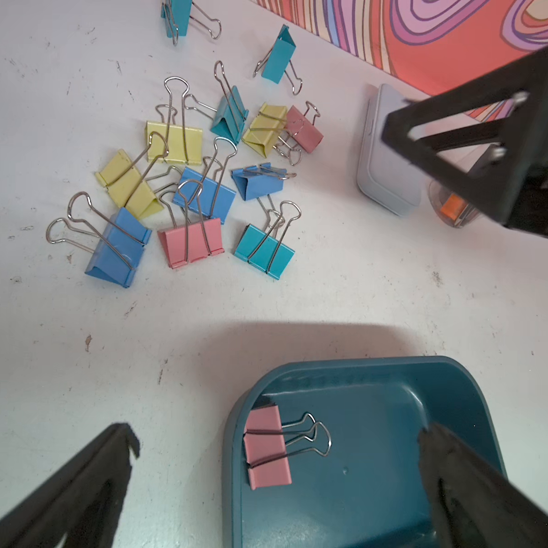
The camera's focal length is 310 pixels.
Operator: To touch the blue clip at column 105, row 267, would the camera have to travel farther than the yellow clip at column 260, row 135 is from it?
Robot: no
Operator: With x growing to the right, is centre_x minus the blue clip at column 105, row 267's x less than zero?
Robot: no
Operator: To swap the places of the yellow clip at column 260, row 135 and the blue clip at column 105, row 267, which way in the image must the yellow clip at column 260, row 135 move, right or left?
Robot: left
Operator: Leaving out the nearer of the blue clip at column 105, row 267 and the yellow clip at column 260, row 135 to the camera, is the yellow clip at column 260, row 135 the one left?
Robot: yes
